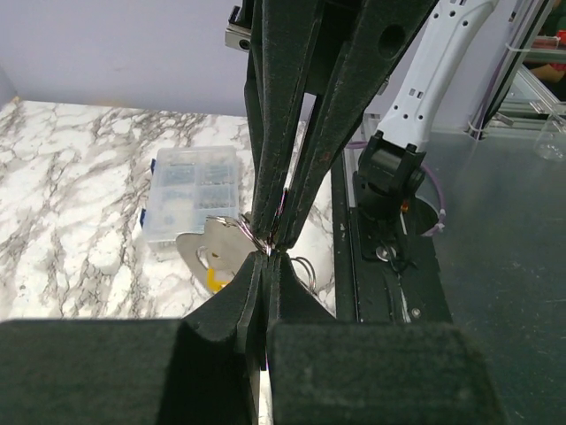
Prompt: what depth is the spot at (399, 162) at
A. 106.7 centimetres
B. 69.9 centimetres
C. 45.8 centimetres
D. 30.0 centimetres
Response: C

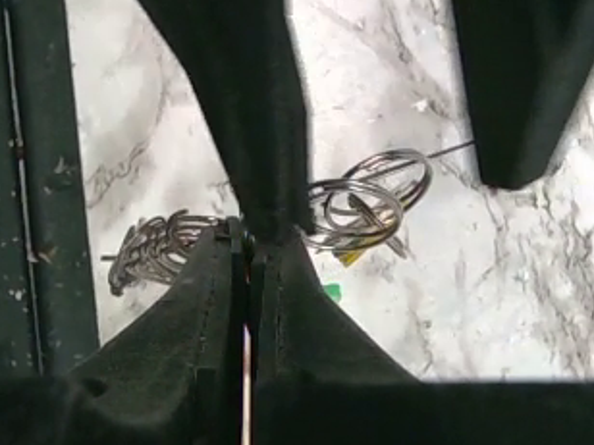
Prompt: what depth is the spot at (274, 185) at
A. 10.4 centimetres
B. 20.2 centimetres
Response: A

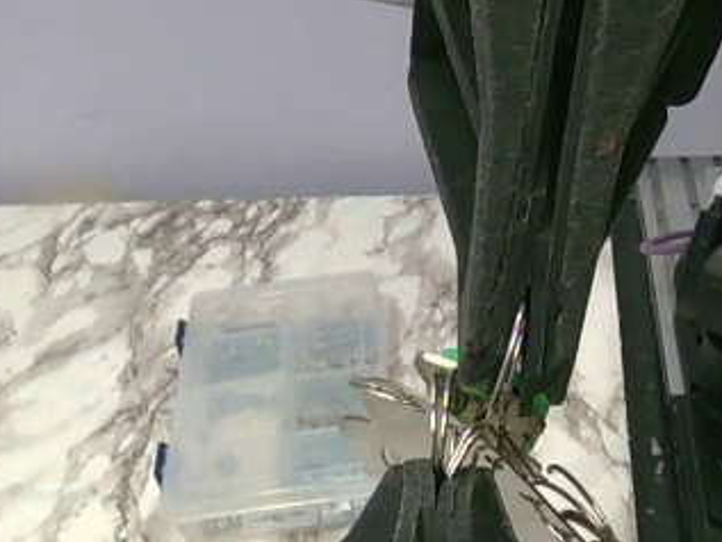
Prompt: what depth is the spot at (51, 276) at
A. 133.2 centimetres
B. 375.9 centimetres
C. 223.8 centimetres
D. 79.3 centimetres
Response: D

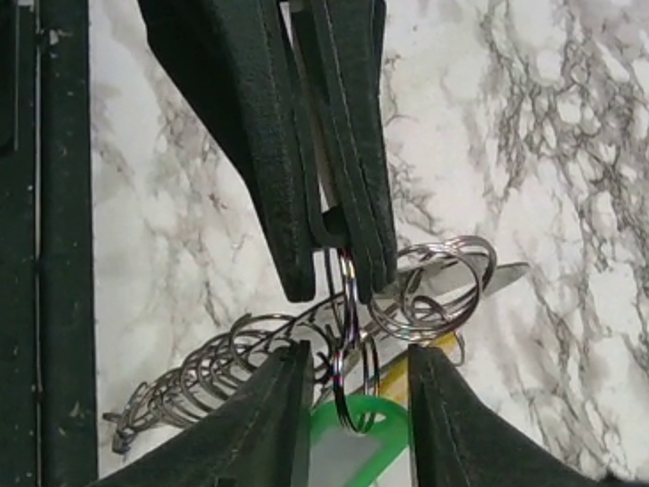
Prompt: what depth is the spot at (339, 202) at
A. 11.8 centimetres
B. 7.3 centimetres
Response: A

